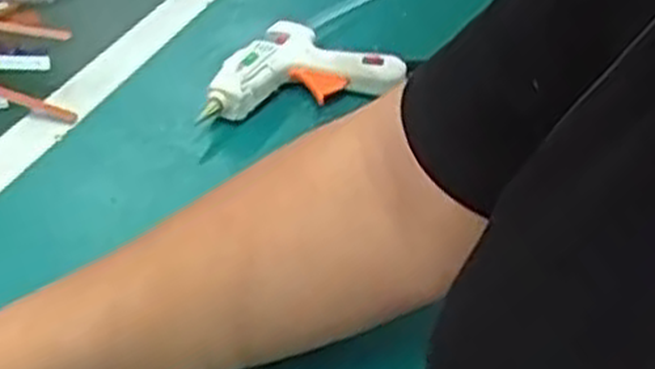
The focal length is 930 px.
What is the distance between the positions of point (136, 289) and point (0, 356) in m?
0.064

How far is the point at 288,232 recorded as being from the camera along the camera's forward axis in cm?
40.7

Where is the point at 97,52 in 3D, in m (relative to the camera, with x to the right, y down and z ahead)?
(-0.175, -0.100, 0.709)

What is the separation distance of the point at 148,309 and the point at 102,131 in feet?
0.823

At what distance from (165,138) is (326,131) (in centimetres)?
22.7

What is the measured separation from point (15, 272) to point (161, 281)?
164mm

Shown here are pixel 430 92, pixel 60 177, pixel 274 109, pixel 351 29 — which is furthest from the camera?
pixel 351 29

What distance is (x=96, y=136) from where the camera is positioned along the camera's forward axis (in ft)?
2.044

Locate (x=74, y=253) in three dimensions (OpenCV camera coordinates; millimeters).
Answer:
(-152, 41, 556)

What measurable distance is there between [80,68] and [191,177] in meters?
0.154

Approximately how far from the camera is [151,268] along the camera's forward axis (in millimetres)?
412

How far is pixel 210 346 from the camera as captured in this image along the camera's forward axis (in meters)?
0.422

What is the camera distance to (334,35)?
72.5 centimetres

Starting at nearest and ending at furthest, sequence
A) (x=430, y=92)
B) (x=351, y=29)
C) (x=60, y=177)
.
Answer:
(x=430, y=92)
(x=60, y=177)
(x=351, y=29)

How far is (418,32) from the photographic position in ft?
2.483

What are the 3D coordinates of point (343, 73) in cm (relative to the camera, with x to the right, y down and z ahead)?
(1.2, -7.9, 66.7)

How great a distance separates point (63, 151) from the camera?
609mm

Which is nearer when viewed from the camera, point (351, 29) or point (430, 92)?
point (430, 92)

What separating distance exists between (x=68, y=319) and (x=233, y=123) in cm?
25.6

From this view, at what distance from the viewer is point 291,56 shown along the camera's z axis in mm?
662

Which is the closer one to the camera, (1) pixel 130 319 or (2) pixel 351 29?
(1) pixel 130 319

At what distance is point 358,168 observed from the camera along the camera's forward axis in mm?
403

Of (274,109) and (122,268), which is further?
(274,109)
